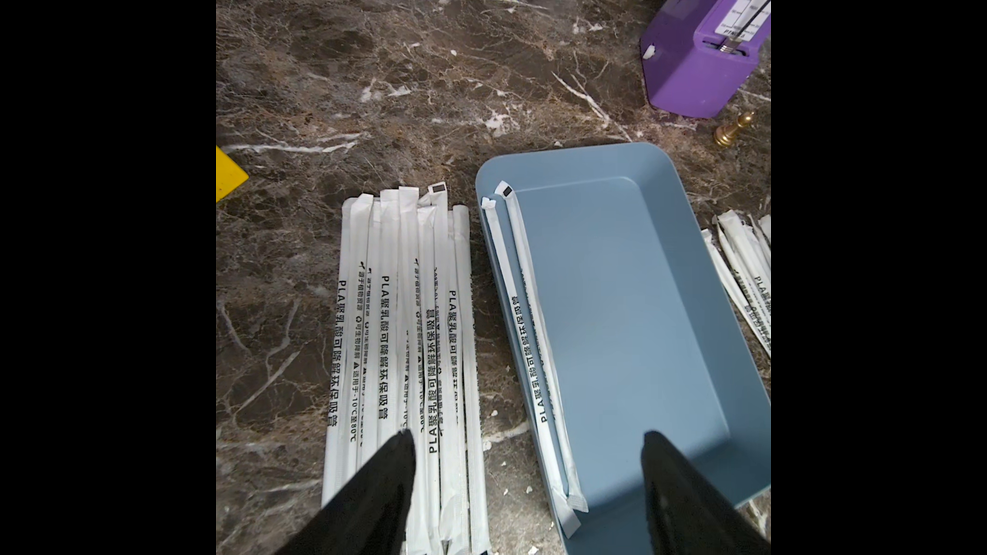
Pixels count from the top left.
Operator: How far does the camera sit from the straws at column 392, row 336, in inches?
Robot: 8.7 inches
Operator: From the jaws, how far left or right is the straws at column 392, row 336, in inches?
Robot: Left: 3.6 inches
